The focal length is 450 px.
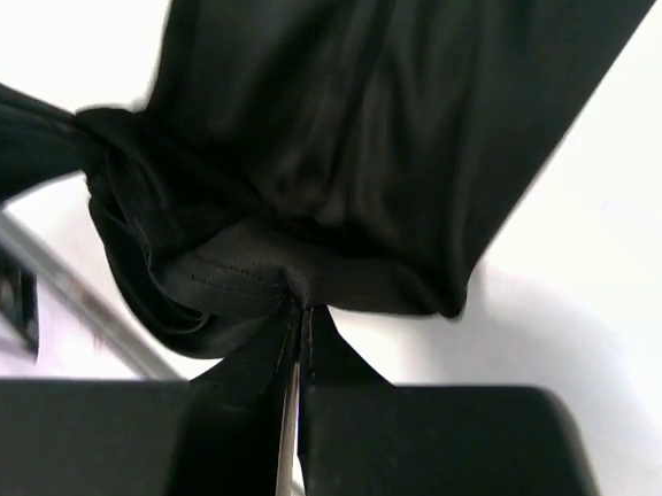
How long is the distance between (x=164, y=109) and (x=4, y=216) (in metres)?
0.288

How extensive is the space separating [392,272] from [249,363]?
12.0cm

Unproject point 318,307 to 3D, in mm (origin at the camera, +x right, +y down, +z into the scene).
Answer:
(-3, 17, 128)

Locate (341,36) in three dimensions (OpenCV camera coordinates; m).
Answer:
(0.005, -0.091, 0.193)

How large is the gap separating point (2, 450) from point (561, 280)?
184 mm

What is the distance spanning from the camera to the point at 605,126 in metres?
0.156

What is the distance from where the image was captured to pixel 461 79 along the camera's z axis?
0.175 metres

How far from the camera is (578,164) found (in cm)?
16.3

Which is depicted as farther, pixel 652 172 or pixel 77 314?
pixel 77 314

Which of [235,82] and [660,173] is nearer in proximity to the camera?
[660,173]

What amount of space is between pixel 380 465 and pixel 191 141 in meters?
0.240

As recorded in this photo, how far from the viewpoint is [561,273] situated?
17.5 cm

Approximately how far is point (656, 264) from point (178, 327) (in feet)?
0.583

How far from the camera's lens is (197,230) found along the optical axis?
179 millimetres

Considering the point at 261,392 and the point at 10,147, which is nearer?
the point at 261,392

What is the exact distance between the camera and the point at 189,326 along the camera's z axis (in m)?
0.176

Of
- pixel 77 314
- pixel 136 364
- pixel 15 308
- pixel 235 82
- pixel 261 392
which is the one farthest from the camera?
pixel 15 308

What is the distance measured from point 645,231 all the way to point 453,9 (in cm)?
10.6

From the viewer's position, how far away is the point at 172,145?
225mm

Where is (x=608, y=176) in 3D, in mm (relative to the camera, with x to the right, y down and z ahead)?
(98, -25, 159)

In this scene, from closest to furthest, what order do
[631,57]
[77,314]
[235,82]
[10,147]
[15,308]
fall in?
[631,57]
[10,147]
[235,82]
[77,314]
[15,308]

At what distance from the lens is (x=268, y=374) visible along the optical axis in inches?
3.16

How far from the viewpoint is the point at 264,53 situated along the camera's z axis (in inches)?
8.29
